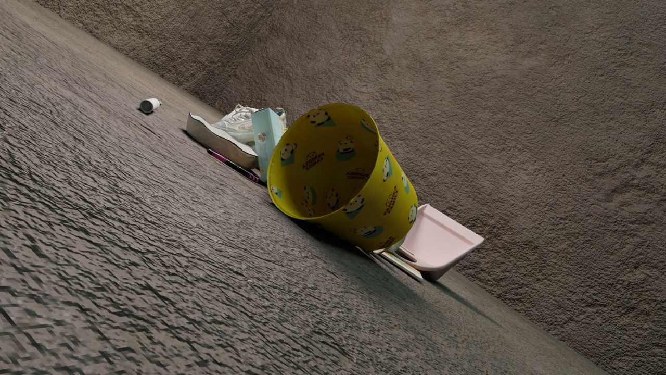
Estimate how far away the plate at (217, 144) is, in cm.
113.0
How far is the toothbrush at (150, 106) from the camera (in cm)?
105.8
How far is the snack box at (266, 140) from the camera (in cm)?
110.6
